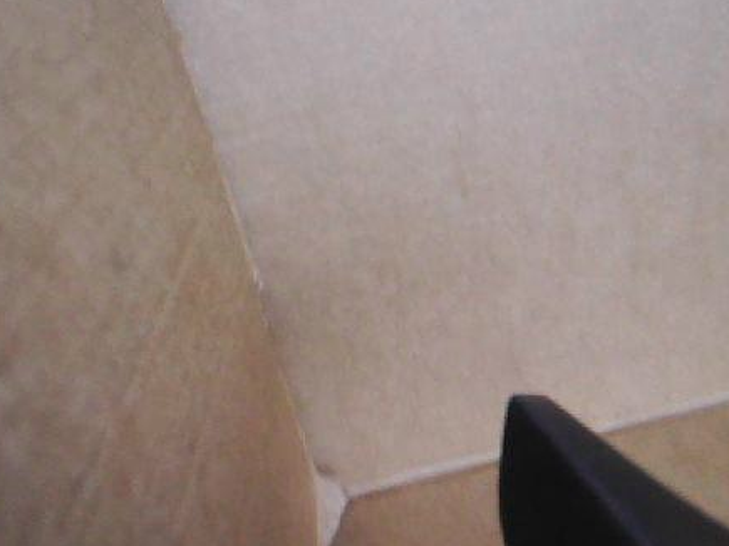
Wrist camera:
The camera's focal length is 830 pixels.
Would the point at 185,42 be more than 70mm from the camera in this shot?
1. No
2. Yes
Answer: 2.
Give the depth of the point at 387,36 relative to the camera.
1. 187mm
2. 406mm
3. 86mm
4. 879mm
Answer: 1.
What's the camera's distance to the point at 476,213?
1. 337mm
2. 967mm
3. 199mm
4. 571mm
Answer: 3.
What distance is the point at 646,458 from the camera at?
1. 113mm
2. 210mm
Answer: 2.
What is the depth value of the point at 580,268?
1. 65mm
2. 116mm
3. 206mm
4. 364mm
Answer: 3.
how far away is the point at 279,183 from the camera in this shot
1. 192mm
2. 328mm
Answer: 1.
